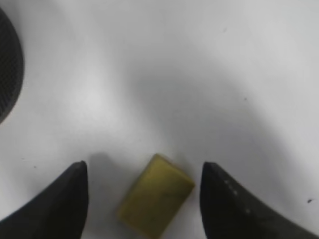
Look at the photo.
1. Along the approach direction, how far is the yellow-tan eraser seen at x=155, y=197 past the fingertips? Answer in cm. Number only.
0.7
